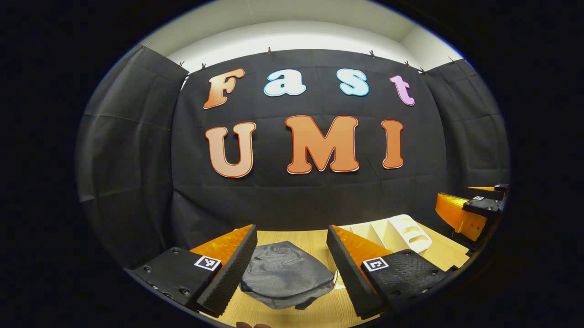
Determine the distance from the white bookshelf at [401, 233] to the spot at [367, 79]. Roughly is fine. -> 90cm.
What's the z-distance of the spot at [369, 76] from the camera? Roughly is fine. -> 60cm.
Compute the depth of the spot at [367, 79] in camera coordinates. Roughly is fine. -> 61cm.
